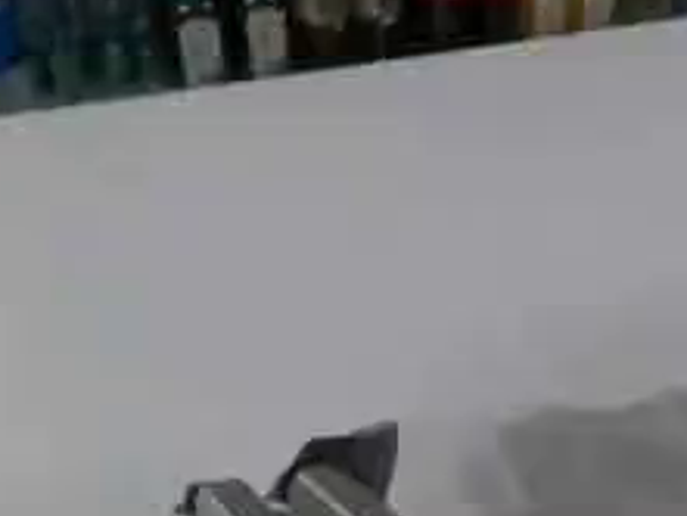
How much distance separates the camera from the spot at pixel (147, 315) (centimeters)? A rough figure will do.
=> 33 centimeters
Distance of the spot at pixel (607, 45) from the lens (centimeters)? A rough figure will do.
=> 46 centimeters
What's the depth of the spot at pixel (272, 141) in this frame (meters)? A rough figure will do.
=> 0.41 meters
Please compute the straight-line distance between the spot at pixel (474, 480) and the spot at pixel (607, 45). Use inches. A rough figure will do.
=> 10 inches
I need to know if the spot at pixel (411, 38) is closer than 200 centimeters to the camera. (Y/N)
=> Y
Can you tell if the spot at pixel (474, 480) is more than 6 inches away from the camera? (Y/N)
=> Y
